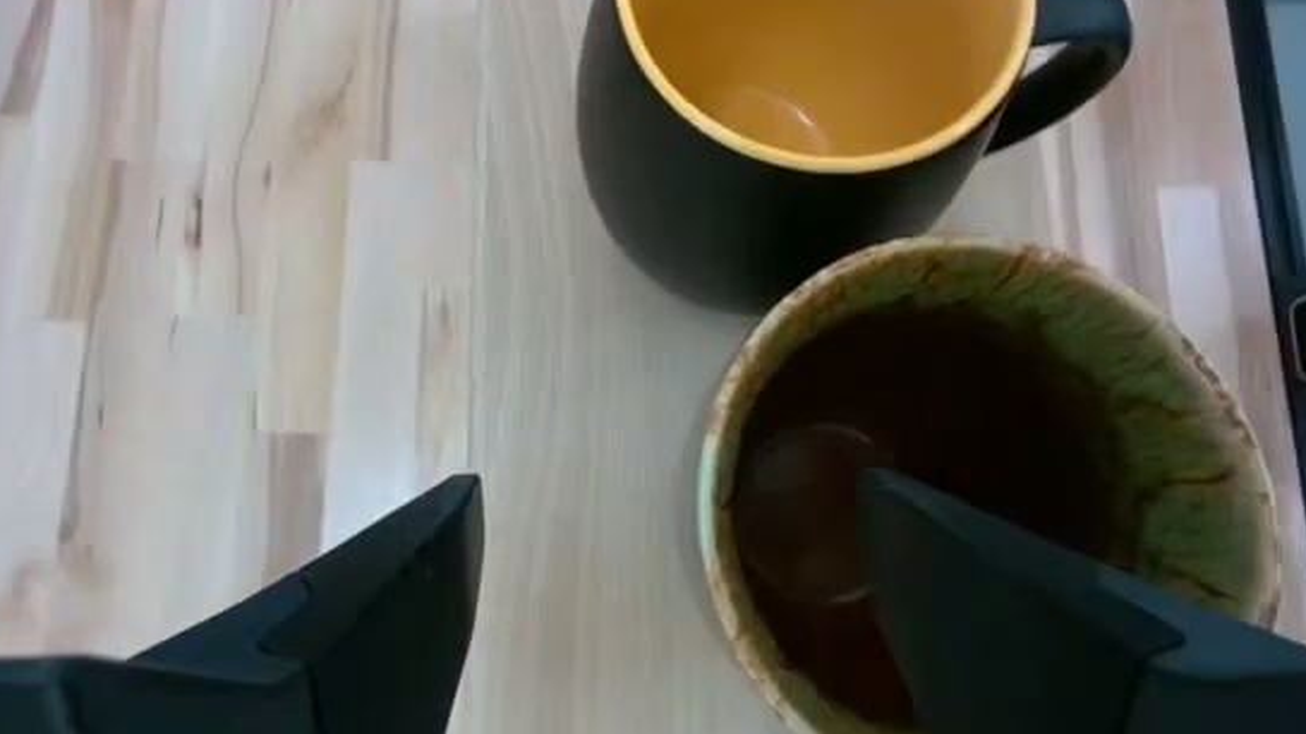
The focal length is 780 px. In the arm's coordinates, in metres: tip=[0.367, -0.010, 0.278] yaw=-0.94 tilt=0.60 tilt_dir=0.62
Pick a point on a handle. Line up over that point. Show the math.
Handle: at (1084, 15)
Going straight down, the gripper lands at: (625, 542)
Offset right in the picture ≈ 0.109 m
Offset up in the picture ≈ 0.120 m
Picture right, in the arm's axes = (cos(yaw), sin(yaw)) = (cos(-0.94), sin(-0.94)) = (0.590, -0.808)
Picture up, in the arm's axes = (-sin(yaw), cos(yaw)) = (0.808, 0.590)
Move = offset right * picture right + offset up * picture up = 0.109 * (0.590, -0.808) + 0.120 * (0.808, 0.590) = (0.161, -0.017) m
Target = tip + move = (0.367, -0.010) + (0.161, -0.017) = (0.528, -0.027) m
Length of the move = sqrt(0.161^2 + (-0.017)^2) = 0.162 m
Lined up before the move (within 0.02 m)? 0.162 >= 0.02, so no
